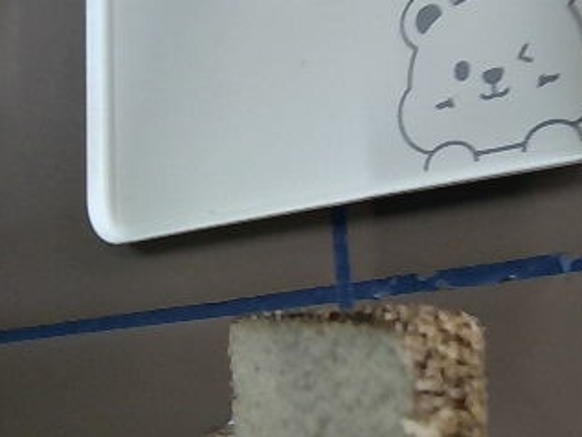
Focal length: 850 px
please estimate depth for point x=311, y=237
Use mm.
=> About 476 millimetres.
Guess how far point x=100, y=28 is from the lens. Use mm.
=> About 624 millimetres.
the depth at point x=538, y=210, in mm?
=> About 388 millimetres.
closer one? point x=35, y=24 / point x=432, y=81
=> Point x=432, y=81.
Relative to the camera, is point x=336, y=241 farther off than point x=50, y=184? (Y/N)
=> N.
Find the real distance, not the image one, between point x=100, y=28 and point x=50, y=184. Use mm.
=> About 122 millimetres.
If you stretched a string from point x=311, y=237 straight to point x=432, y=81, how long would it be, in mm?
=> About 111 millimetres.
